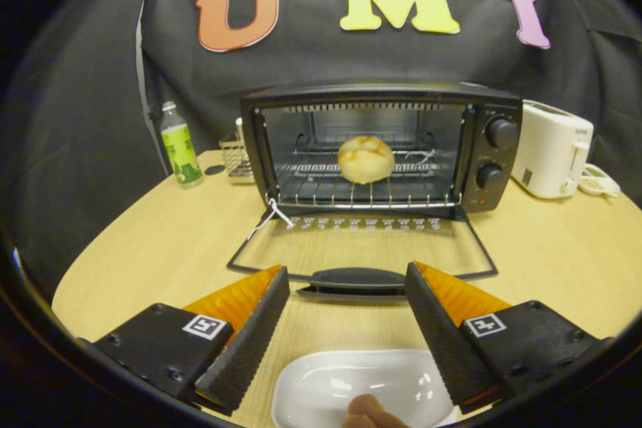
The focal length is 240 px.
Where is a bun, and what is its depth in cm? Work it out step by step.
Position in the image: (366, 159)
Edge pixels: (337, 160), (394, 160)
Span in pixels = 394 - 337 = 57 px
Real span ~ 6.6 cm
Depth = focal length * real span / span in pixels = 240 * 6.6 / 57 = 27.8 cm
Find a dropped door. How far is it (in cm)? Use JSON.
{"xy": [361, 256], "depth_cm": 25.8}
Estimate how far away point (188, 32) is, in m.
0.502
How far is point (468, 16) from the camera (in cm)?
48.3
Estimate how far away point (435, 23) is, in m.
0.506
